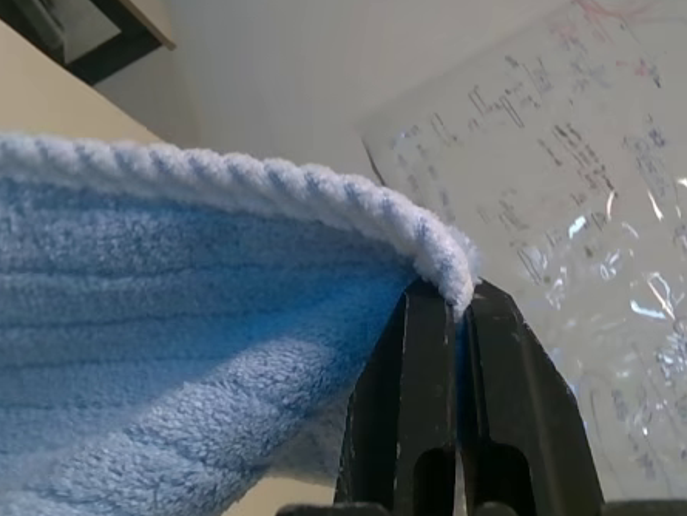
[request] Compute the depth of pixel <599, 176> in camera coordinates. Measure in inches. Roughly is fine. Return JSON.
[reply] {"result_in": 51}
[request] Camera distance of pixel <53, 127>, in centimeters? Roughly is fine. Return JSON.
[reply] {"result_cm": 72}
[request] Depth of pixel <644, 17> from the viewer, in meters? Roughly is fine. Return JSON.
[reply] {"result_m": 1.34}
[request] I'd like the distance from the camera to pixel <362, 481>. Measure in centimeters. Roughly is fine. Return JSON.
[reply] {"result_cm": 8}
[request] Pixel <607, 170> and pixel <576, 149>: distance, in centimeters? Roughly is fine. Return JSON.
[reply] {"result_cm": 9}
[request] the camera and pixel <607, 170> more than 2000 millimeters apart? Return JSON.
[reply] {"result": false}
